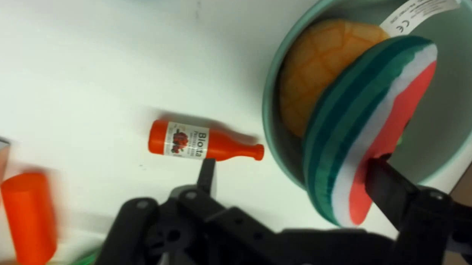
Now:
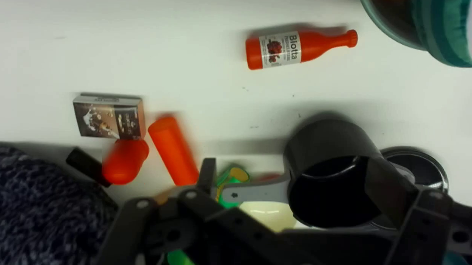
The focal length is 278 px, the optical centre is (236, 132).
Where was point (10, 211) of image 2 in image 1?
out of view
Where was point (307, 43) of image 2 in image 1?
[215, 144]
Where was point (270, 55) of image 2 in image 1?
[174, 145]
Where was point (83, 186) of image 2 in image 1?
out of view
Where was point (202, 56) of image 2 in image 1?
[102, 120]
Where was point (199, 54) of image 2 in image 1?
[100, 117]
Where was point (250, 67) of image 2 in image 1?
[150, 149]
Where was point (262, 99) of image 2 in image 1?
[157, 183]
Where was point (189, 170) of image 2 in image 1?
[43, 245]
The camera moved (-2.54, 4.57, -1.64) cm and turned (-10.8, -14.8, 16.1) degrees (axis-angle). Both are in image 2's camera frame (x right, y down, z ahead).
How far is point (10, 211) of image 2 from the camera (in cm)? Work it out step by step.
Match in image 1: out of view, so can't triangulate
Depth ≈ 31.0 cm
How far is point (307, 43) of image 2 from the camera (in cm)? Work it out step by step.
Match in image 1: (215, 144)
Lens distortion: small
With the camera's turn undone = (215, 144) rotated by (10.8, 14.8, -16.1) degrees = (284, 87)
Disparity in y = 87 − 43 = 44 px
Pixels from centre = 87 − 132 = -45 px
Depth = (focal length × move down − pixels from centre × move ahead) ÷ disparity = (278 × 4.57 − (-45) × (-1.64)) ÷ 44 = (1270.46 − 73.8) ÷ 44 = 1196.66 ÷ 44 = 27.2 cm
